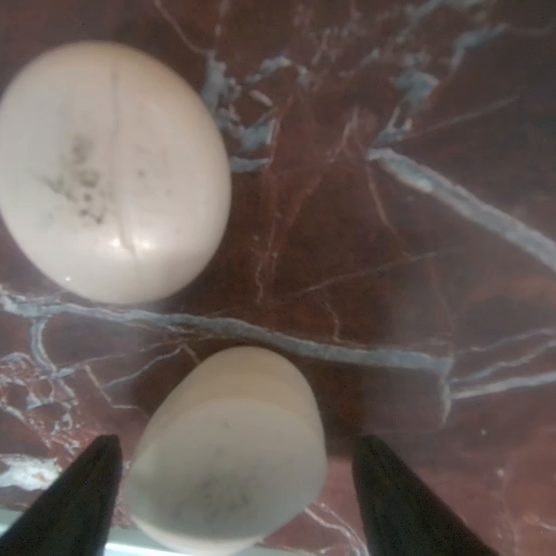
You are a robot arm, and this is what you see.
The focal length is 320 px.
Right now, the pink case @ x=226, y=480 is 21 mm from the gripper tips.
